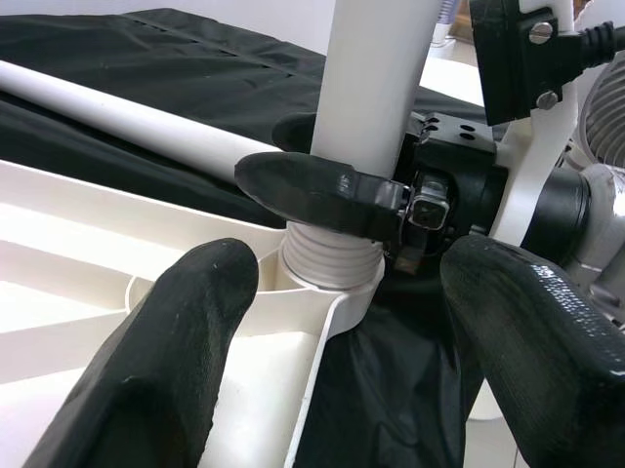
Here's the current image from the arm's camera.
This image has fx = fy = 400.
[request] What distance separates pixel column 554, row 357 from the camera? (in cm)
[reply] 6.2 centimetres
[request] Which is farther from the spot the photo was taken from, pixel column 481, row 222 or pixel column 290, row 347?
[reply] Pixel column 290, row 347
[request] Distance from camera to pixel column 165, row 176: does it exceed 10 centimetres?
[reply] Yes
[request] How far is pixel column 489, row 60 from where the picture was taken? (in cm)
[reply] 12.2 centimetres
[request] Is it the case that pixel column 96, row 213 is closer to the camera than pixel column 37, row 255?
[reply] No
